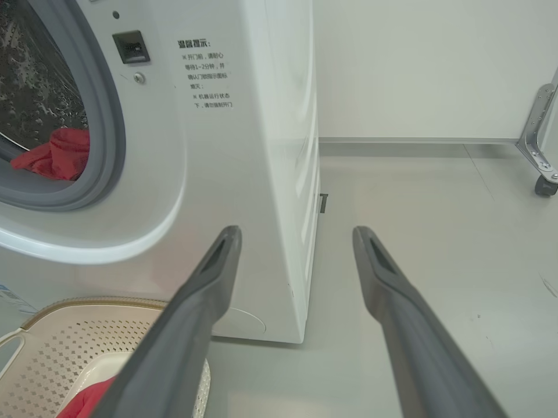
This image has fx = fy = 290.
> In this picture, how far from the camera is the spot at pixel (149, 310)? No need to be exact. Spell it out.
Forty-three centimetres
> Estimate how far from the lens the dark latch socket is. No need to be exact. Spell it out.
Twenty-two centimetres
> Between the spot at pixel (489, 79) and the spot at pixel (82, 21), how far is it? No need to be exact. Spell it out.
Eighty-seven centimetres
> Is a white panel visible?
Yep
> What's the z-distance of the caster from the camera? No need to be exact. Spell it out.
Sixty-nine centimetres
